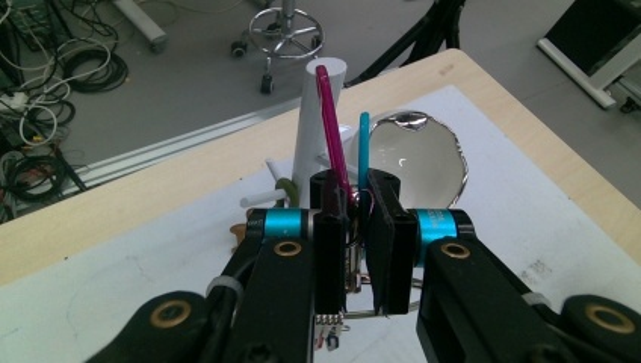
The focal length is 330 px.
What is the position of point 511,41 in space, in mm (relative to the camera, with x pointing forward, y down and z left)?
(1784, -767, -1046)

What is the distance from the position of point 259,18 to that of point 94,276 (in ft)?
4.598

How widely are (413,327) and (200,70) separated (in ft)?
4.349

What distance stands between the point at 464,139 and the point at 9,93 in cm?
146.1

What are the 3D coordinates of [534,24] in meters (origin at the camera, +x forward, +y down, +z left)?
(1.901, -0.916, -1.248)

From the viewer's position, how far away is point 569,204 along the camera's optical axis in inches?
18.51

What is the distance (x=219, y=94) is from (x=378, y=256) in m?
1.345

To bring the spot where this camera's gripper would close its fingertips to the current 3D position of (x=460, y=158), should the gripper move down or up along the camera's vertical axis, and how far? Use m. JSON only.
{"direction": "up", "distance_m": 0.034}

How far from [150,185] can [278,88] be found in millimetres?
1037

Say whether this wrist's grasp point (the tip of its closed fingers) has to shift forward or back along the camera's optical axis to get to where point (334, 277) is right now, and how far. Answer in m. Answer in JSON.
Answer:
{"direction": "back", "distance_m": 0.032}

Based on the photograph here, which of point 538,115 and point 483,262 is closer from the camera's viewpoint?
point 483,262

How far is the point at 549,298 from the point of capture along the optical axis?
1.292 ft

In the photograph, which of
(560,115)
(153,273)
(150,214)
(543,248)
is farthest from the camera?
(560,115)

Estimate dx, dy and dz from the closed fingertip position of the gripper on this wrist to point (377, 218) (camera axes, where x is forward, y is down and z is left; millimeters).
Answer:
(-24, 3, -6)

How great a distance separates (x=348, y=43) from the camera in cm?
159.8

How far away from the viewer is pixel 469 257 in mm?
68

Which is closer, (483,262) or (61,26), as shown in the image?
(483,262)

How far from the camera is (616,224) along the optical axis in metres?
0.487

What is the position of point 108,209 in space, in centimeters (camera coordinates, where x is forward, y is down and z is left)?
(38.7, 3.3, 25.3)

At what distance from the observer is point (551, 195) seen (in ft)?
1.552

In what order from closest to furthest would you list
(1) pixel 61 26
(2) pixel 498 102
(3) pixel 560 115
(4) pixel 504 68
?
(2) pixel 498 102 < (1) pixel 61 26 < (3) pixel 560 115 < (4) pixel 504 68

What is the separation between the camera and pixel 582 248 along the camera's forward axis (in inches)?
17.20

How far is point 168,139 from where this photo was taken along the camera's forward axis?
1.180 meters

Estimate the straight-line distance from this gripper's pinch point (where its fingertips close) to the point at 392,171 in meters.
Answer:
0.306

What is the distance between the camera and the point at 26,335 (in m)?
0.300

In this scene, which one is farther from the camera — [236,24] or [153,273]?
[236,24]

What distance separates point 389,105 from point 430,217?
0.481 m
